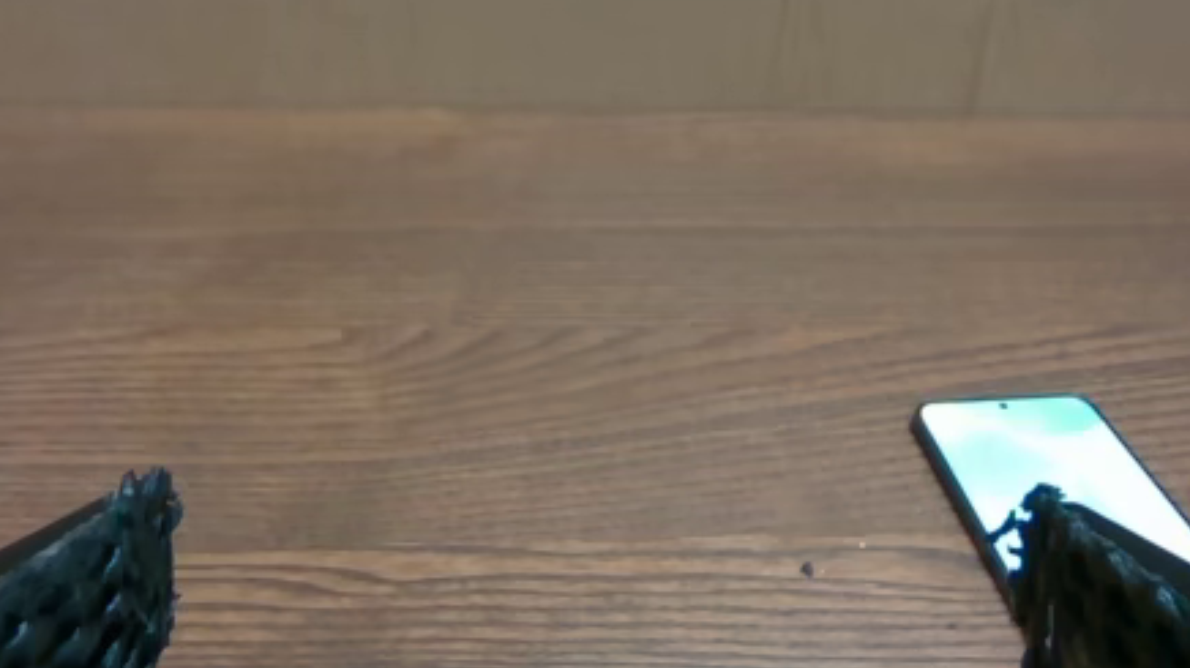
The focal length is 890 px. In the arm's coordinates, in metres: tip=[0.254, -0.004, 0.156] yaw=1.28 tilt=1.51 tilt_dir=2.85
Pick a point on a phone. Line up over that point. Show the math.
Phone: at (1005, 443)
Going straight down, the gripper lands: below the picture
Gap right in the picture ≈ 0.160 m
Gap up in the picture ≈ 0.186 m
Picture right, in the arm's axes = (cos(yaw), sin(yaw)) = (cos(1.28), sin(1.28)) = (0.287, 0.958)
Picture up, in the arm's axes = (-sin(yaw), cos(yaw)) = (-0.958, 0.287)
Move = gap right * picture right + gap up * picture up = 0.160 * (0.287, 0.958) + 0.186 * (-0.958, 0.287) = (-0.132, 0.207) m
Target = tip + move = (0.254, -0.004) + (-0.132, 0.207) = (0.122, 0.203) m
Length of the move = sqrt((-0.132)^2 + 0.207^2) = 0.246 m
Lined up before the move (within 0.02 m)? 0.246 >= 0.02, so no
